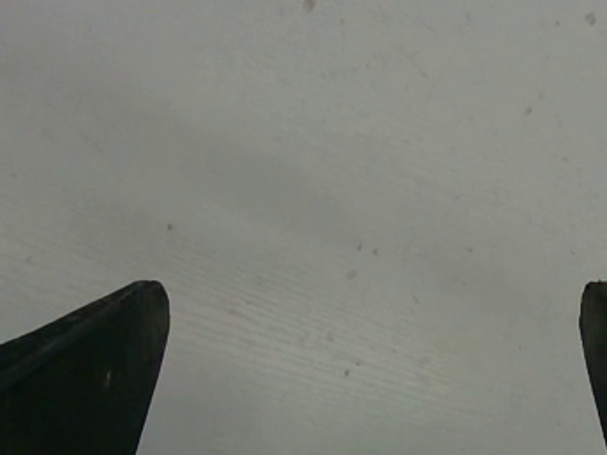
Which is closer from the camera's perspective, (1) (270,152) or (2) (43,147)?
(2) (43,147)

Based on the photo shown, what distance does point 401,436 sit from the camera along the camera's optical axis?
32.0 centimetres

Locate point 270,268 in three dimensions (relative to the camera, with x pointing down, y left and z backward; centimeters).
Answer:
(1.9, 1.4, -31.8)

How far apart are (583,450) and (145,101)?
27.9 centimetres

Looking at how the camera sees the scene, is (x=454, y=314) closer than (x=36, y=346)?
No

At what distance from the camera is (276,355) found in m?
0.31

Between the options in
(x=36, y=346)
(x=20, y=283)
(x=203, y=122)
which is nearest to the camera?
(x=36, y=346)

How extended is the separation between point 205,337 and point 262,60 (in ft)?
0.44

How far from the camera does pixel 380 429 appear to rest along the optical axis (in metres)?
0.32

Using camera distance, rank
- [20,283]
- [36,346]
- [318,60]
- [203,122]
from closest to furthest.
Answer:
[36,346] → [20,283] → [203,122] → [318,60]

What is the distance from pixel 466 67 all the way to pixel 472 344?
151 millimetres

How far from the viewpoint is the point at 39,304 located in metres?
0.29

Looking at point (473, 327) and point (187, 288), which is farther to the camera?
point (473, 327)

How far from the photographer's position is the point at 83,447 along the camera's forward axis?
0.13 m

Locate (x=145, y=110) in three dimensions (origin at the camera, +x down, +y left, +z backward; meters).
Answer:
(-0.052, 0.069, -0.316)

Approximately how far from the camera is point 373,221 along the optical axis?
33.7 centimetres

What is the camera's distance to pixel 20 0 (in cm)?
31.0

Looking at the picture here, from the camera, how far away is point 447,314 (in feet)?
1.11

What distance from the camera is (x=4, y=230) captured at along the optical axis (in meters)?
0.29

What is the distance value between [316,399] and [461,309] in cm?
8.7

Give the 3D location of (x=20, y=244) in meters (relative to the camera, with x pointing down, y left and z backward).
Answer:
(0.007, 0.111, -0.291)

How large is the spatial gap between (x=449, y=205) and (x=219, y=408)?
0.493ft

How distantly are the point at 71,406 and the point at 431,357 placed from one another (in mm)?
233
